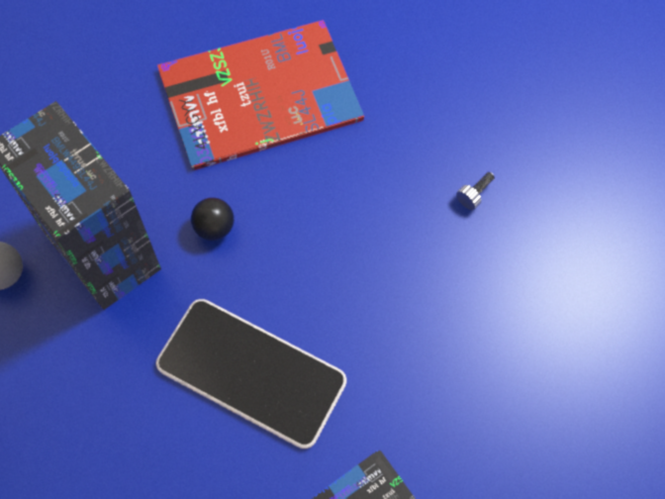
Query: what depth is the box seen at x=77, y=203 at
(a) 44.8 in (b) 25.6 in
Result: b
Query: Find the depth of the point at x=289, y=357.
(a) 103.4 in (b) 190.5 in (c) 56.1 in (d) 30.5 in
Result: d
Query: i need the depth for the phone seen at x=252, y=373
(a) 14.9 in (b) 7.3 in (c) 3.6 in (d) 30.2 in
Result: d
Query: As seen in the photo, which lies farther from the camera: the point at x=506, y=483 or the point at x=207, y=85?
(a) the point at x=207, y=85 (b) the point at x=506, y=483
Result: a
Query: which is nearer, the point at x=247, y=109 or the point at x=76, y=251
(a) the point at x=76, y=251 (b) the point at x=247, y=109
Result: a
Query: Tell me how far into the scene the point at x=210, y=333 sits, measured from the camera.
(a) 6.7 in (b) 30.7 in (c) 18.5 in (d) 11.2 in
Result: b
